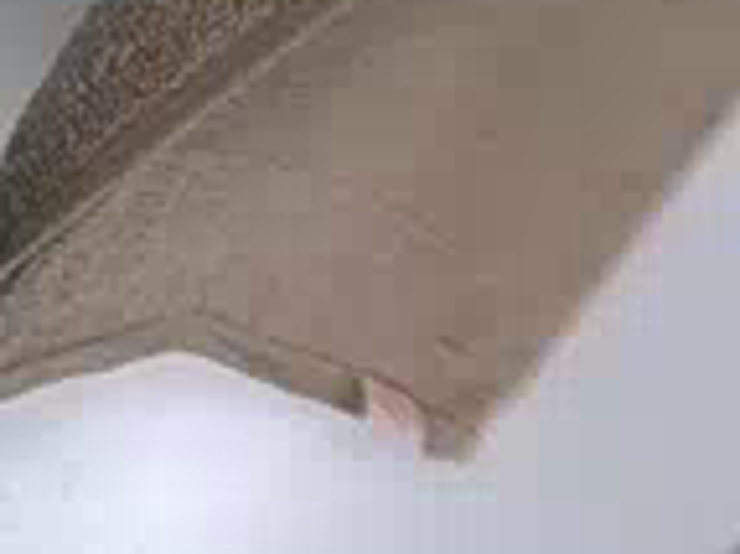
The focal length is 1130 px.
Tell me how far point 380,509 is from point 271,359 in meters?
0.099

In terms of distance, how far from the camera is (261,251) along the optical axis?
0.361 m

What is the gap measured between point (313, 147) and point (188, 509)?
0.479 feet

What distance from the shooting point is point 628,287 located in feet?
1.458

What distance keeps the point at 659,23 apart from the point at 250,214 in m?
0.157

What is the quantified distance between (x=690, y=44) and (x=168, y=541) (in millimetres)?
260

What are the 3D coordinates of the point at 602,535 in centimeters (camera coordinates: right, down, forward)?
(10.4, 11.5, 50.0)

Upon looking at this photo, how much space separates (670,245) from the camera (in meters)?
0.443

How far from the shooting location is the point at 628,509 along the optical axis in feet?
1.639

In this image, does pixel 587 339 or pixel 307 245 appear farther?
pixel 587 339

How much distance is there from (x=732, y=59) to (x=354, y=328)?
0.168 metres

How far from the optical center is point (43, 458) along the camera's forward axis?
379mm

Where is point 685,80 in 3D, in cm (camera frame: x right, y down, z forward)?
(11.3, -7.0, 40.2)

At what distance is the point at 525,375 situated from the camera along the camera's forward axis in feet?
1.427

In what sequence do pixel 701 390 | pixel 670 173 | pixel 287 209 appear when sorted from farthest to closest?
pixel 701 390, pixel 670 173, pixel 287 209

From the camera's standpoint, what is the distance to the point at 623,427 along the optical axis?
476mm

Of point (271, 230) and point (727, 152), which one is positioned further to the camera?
point (727, 152)

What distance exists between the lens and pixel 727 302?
46.7cm

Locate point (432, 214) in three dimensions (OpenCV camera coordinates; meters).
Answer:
(0.021, -0.021, 0.383)

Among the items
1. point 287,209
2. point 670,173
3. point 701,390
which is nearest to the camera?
point 287,209

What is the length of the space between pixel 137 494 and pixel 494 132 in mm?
179

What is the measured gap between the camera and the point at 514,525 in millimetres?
476

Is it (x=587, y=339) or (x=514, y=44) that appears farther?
(x=587, y=339)
